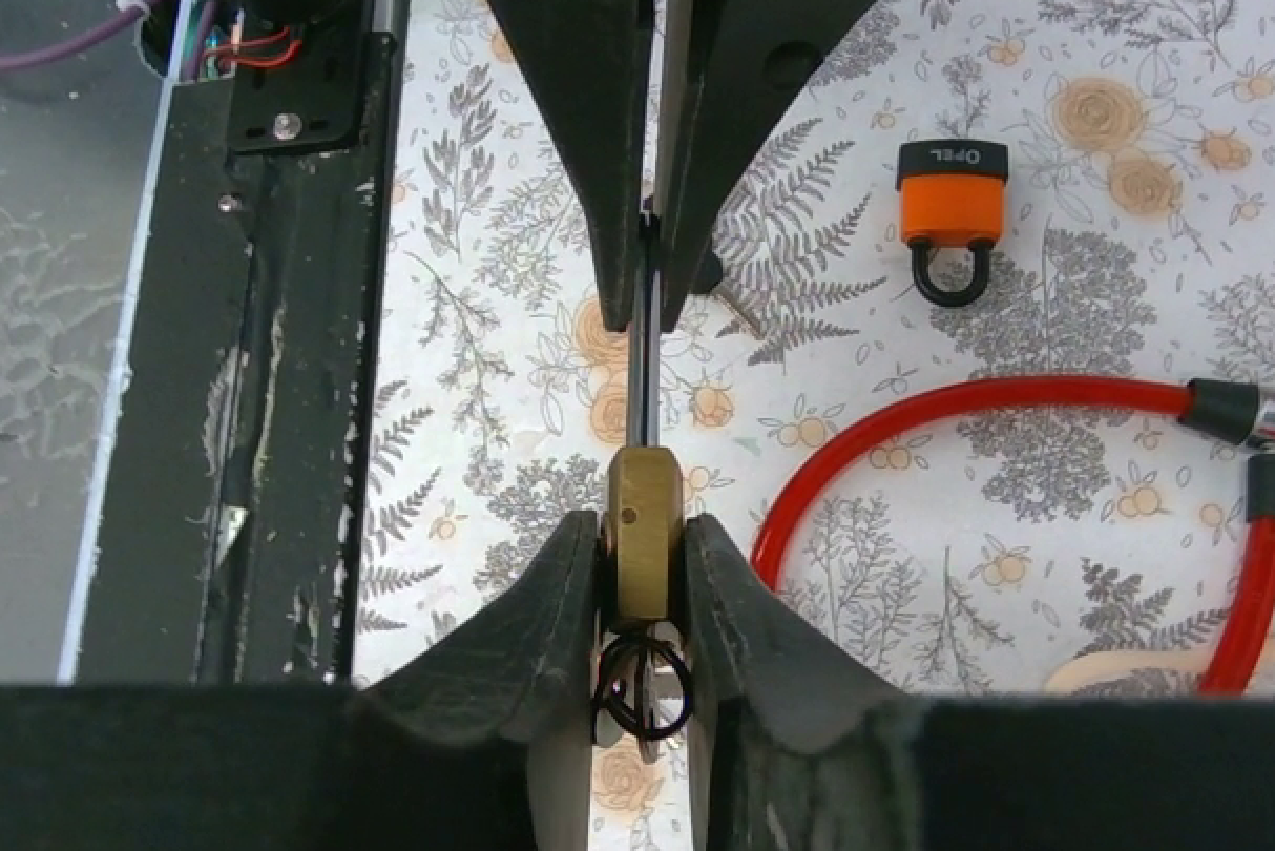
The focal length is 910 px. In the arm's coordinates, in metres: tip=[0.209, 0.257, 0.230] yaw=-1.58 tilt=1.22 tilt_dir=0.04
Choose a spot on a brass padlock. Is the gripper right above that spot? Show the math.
Brass padlock: pixel (648, 532)
Spot straight below the gripper: (642, 535)
Error right in the picture ~ 0.003 m
Error up in the picture ~ -0.004 m
Picture right, in the arm's axes = (cos(yaw), sin(yaw)) = (cos(-1.58), sin(-1.58)) = (-0.009, -1.000)
Picture up, in the arm's axes = (-sin(yaw), cos(yaw)) = (1.000, -0.009)
Move = error right * picture right + error up * picture up = 0.003 * (-0.009, -1.000) + (-0.004) * (1.000, -0.009) = (-0.004, -0.003) m
Target = tip + move = (0.209, 0.257) + (-0.004, -0.003) = (0.205, 0.254) m
Distance to move = sqrt((-0.004)**2 + (-0.003)**2) = 0.005 m
Lined up (within 0.02 m)? 0.005 < 0.02, so yes
